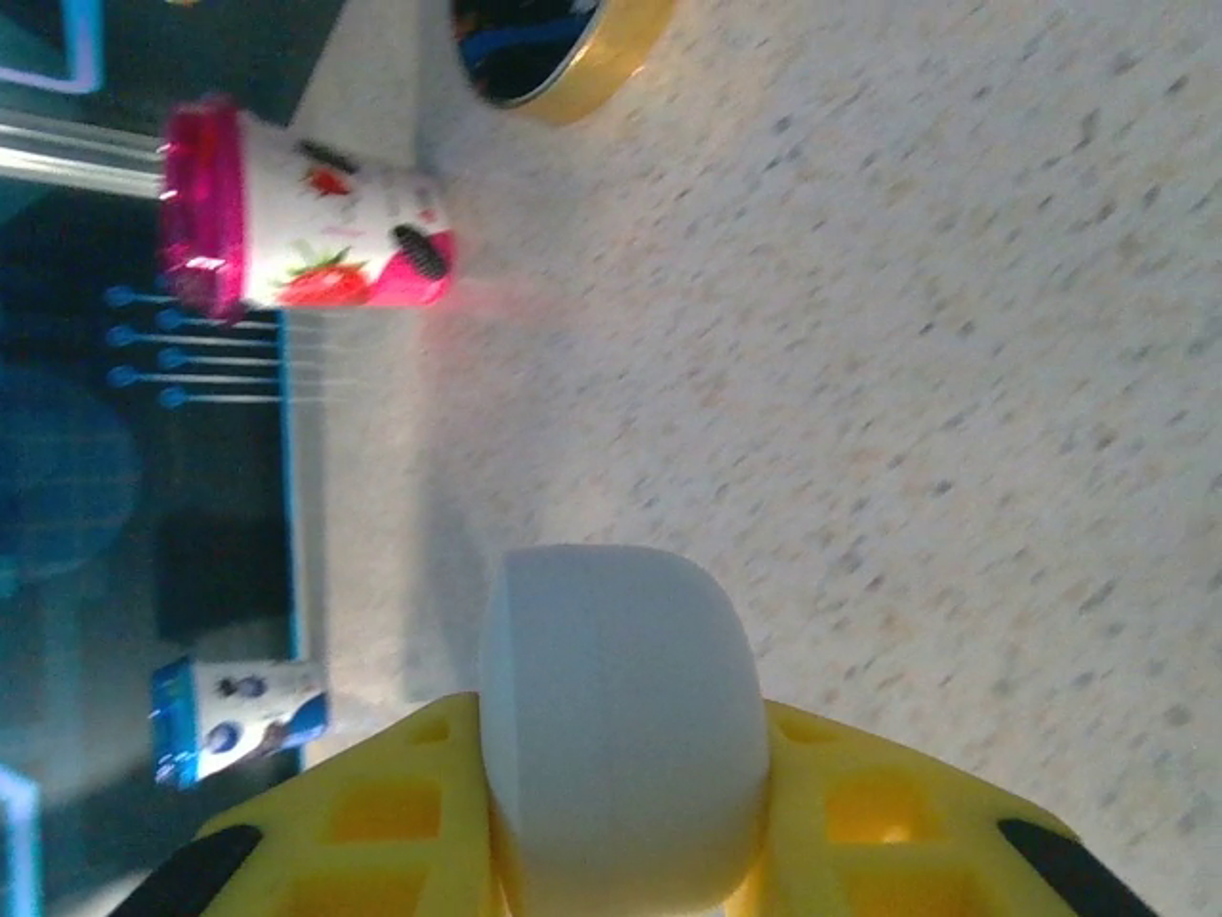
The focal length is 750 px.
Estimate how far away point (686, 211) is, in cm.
21.2
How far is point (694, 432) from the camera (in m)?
0.211
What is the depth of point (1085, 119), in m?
0.125
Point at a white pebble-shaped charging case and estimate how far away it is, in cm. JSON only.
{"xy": [621, 688], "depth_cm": 6.8}
